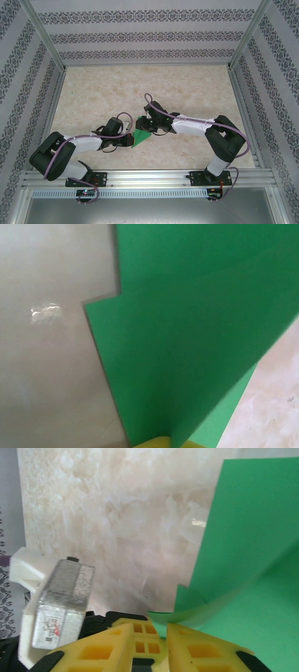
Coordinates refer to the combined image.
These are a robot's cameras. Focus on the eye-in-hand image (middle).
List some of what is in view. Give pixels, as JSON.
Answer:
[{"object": "paper", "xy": [228, 275]}]

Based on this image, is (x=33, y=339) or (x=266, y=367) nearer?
(x=33, y=339)

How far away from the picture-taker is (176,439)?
84 mm

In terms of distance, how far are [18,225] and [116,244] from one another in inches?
1.02

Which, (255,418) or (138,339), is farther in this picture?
(255,418)

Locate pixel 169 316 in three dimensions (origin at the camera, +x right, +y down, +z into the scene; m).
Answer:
(0.006, -0.006, 0.083)

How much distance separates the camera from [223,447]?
0.110 meters

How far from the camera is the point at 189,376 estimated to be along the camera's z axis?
0.081 m

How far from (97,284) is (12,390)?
0.119 feet

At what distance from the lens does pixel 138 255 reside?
0.083 m

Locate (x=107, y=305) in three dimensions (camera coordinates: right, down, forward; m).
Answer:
(-0.012, -0.009, 0.081)

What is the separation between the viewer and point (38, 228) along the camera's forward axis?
7.2 cm

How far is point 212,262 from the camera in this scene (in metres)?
0.081

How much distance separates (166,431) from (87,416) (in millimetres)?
27

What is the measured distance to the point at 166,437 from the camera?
0.088m

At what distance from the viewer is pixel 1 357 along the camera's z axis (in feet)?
0.222
